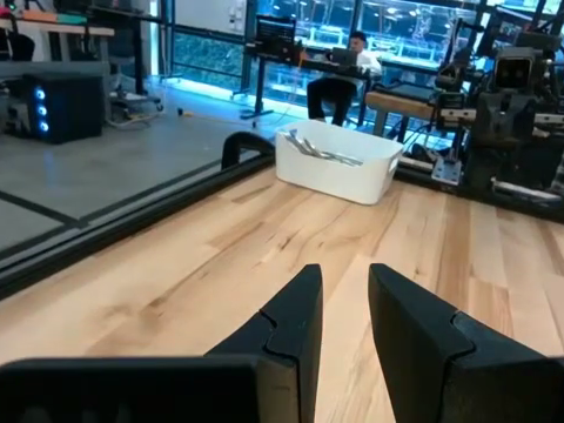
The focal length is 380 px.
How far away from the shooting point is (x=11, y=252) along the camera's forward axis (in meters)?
1.779

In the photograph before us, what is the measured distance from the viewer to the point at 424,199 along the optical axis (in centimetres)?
65.4

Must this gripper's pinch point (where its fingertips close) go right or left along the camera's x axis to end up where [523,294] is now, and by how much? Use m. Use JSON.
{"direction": "right", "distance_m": 0.259}

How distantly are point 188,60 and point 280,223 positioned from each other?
5.163 meters

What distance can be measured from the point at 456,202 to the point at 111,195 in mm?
2216

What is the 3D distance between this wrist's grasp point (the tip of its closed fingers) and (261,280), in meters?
0.286

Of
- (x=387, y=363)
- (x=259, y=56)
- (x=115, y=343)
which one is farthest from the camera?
(x=259, y=56)

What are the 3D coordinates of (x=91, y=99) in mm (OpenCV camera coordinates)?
(-1550, -915, 3218)

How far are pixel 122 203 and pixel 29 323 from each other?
216.3 centimetres

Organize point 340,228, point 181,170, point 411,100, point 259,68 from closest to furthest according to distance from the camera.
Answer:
1. point 340,228
2. point 411,100
3. point 181,170
4. point 259,68

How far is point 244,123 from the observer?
14.220 feet

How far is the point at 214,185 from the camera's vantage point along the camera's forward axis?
0.569 metres

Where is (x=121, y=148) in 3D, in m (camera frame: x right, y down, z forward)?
(-1.303, -0.513, 3.211)

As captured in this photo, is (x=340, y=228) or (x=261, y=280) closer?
(x=261, y=280)

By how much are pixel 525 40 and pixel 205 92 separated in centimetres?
500.3

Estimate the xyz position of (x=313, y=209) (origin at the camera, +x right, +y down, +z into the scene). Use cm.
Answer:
(4.7, -0.3, 56.0)

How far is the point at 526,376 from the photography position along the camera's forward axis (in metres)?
0.038

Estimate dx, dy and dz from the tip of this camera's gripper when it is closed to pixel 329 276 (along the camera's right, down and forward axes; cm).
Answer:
(3.3, 5.0, 29.9)

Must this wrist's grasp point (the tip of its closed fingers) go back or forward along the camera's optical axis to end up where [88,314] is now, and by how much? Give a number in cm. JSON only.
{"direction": "forward", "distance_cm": 21.0}

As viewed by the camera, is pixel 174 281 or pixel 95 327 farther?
pixel 174 281

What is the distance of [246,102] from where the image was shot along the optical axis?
5049 mm

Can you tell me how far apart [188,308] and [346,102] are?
4.060 meters

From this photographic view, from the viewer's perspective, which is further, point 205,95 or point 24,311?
point 205,95

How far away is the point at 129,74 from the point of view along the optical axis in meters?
4.424

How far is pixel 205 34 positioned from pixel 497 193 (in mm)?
4957

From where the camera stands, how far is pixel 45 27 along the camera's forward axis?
298.9 cm

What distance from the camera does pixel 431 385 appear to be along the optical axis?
0.202 ft
